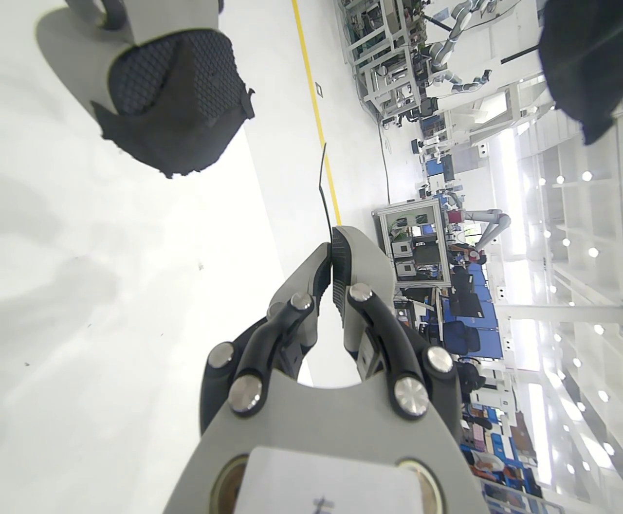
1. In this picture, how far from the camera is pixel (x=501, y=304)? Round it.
550cm.
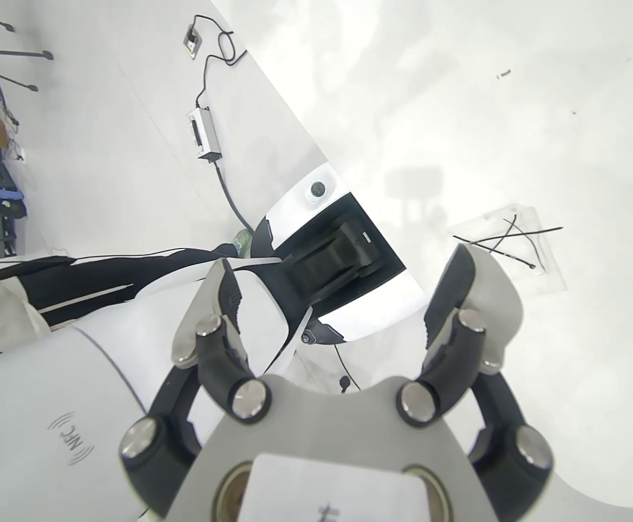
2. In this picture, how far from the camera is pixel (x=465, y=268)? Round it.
9cm.
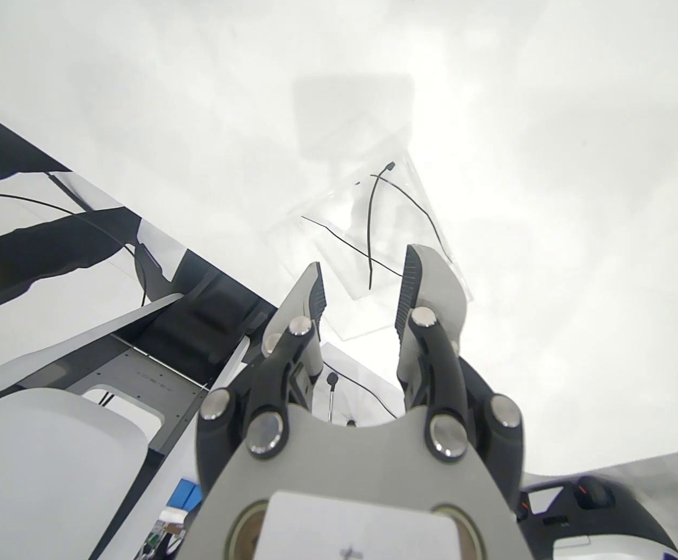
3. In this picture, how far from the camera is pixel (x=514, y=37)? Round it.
10cm.
